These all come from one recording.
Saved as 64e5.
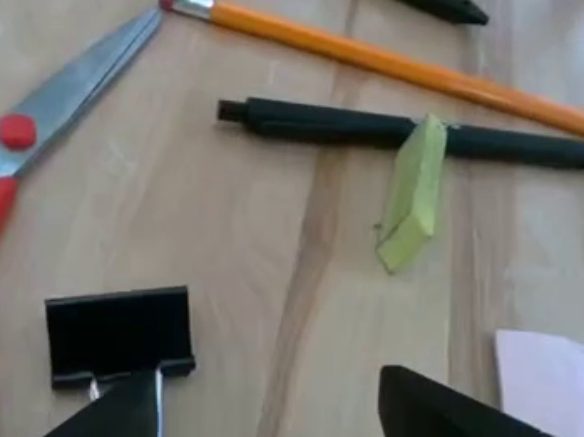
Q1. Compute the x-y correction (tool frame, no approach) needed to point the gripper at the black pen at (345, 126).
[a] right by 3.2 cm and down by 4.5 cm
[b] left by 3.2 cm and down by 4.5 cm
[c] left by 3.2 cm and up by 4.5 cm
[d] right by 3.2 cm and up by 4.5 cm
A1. d

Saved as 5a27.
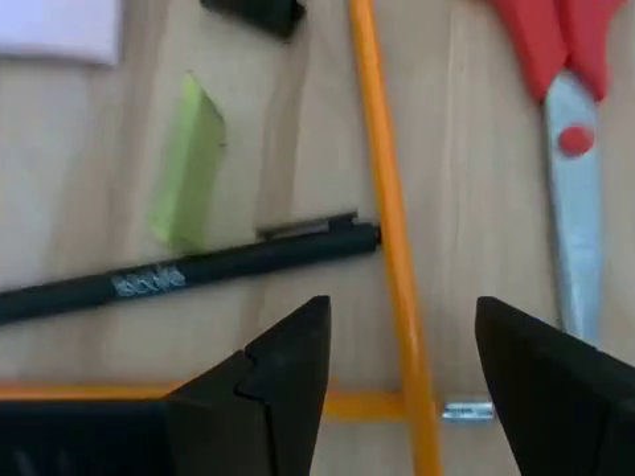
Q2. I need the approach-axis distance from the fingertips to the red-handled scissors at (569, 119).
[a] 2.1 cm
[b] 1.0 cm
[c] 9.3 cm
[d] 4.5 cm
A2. d

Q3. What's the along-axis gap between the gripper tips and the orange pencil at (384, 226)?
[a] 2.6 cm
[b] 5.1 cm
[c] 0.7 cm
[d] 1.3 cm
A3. a

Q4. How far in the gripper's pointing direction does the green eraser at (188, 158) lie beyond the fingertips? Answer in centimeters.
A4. 2.0 cm

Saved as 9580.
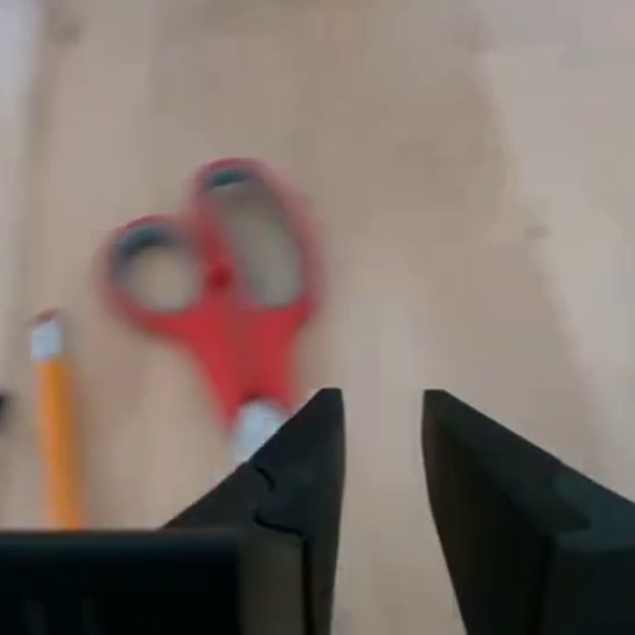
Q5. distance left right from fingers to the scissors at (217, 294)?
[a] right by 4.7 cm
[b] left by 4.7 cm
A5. b

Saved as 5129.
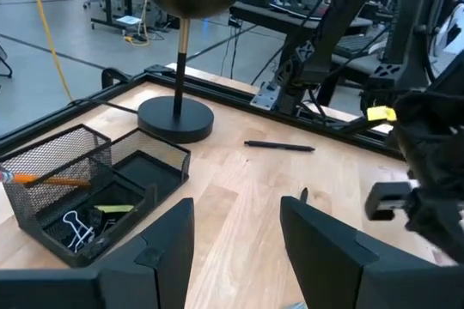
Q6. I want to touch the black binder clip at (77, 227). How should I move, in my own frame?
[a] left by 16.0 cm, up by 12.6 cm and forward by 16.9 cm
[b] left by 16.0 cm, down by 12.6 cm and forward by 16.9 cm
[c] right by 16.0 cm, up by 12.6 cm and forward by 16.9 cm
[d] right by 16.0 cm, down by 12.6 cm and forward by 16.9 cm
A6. b

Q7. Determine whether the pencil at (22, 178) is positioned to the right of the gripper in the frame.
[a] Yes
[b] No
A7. b

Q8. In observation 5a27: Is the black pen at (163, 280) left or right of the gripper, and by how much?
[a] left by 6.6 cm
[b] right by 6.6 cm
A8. a

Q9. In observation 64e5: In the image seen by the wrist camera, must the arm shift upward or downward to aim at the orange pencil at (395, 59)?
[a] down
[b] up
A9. b

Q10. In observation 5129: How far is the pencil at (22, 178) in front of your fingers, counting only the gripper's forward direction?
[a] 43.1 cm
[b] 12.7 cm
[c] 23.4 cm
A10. b

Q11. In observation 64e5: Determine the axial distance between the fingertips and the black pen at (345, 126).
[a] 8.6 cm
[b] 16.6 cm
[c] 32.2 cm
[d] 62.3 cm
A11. a

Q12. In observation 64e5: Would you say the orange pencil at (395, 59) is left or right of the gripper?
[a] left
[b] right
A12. b

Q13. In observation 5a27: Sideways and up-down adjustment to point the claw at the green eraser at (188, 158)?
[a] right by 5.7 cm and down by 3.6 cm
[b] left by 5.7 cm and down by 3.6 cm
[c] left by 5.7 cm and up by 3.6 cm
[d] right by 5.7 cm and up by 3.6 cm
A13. c

